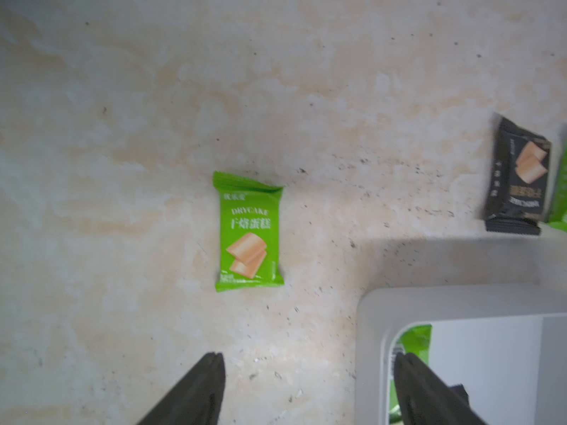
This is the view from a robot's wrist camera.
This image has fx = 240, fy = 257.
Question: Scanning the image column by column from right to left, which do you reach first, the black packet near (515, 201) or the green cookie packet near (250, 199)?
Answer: the black packet

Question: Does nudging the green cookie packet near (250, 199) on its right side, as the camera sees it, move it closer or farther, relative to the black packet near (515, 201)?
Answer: farther

